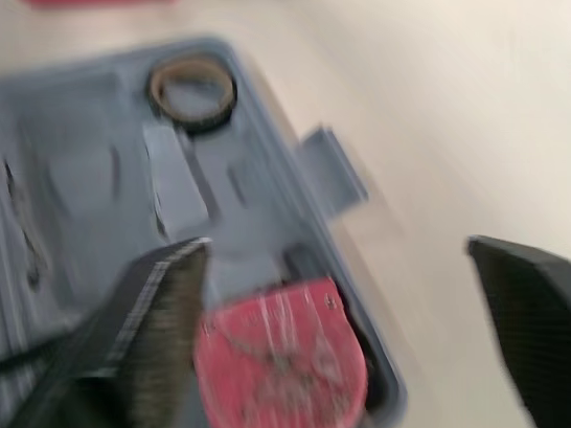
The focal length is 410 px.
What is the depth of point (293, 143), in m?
0.20
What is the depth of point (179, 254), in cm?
8.1
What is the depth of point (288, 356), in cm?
14.7
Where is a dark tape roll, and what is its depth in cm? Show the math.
Position in the image: (198, 68)
Edges: (153, 107), (233, 80)
Span in pixels = sqrt((233 - 153)^2 + (107 - 80)^2) = 84 px
Real span ≈ 4.0 cm
Distance from the camera = focal length * real span / span in pixels = 410 * 4.0 / 84 = 19.5 cm
